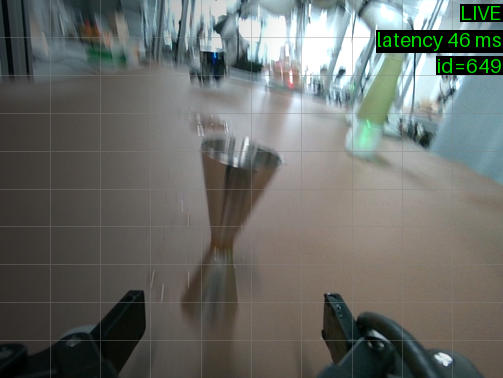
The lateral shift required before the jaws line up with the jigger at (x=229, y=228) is 0.9 cm left.
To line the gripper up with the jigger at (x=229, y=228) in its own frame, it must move 2.8 cm up.
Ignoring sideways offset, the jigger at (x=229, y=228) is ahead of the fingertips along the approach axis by 7.1 cm.
